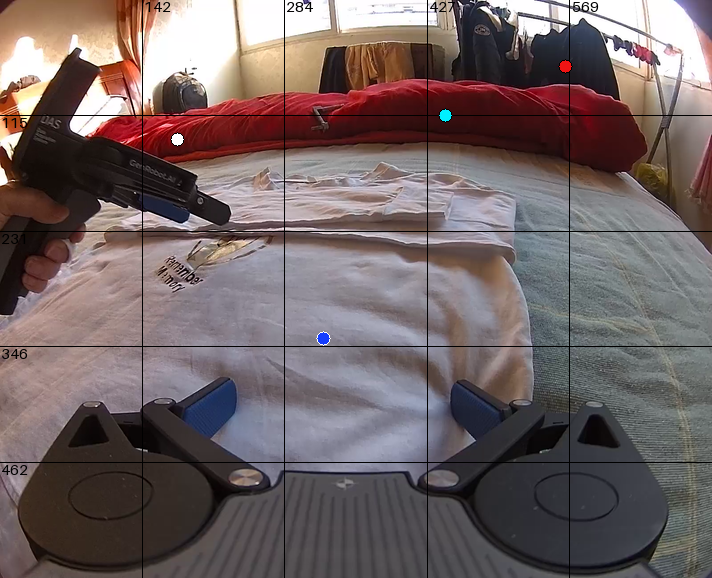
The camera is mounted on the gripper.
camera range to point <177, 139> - 80.6 cm.
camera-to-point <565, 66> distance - 113.5 cm.
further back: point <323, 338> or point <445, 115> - Point <445, 115>.
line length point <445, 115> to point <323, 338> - 62.5 cm.
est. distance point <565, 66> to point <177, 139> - 191.0 cm.
